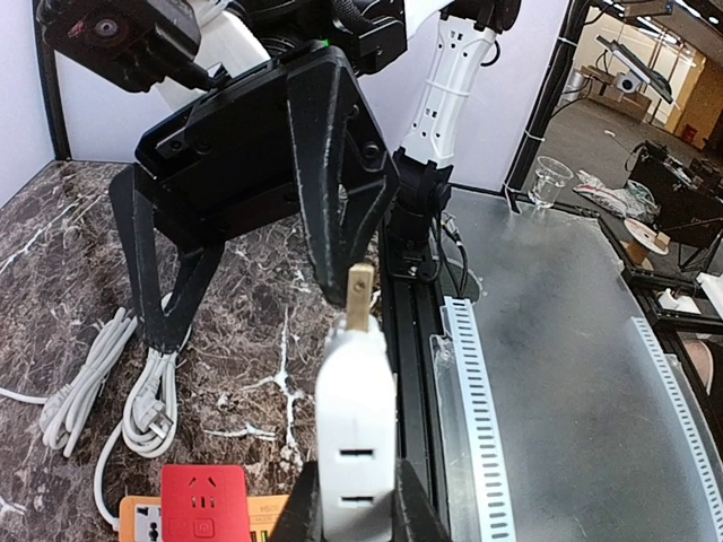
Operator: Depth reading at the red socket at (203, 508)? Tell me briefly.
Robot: Close to 0.210 m.
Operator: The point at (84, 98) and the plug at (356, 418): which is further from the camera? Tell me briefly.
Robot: The point at (84, 98), I'd say.
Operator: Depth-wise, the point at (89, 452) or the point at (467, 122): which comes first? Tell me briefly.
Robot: The point at (89, 452) is closer.
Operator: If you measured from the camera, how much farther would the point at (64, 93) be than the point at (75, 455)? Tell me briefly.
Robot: It's 0.349 m farther away.
